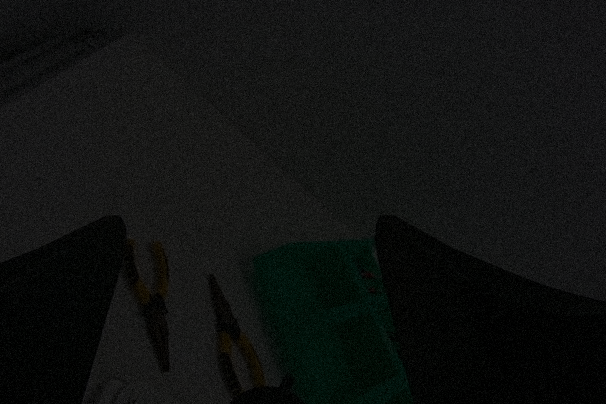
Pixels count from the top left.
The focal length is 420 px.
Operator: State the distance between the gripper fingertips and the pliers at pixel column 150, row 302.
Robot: 39.0 cm
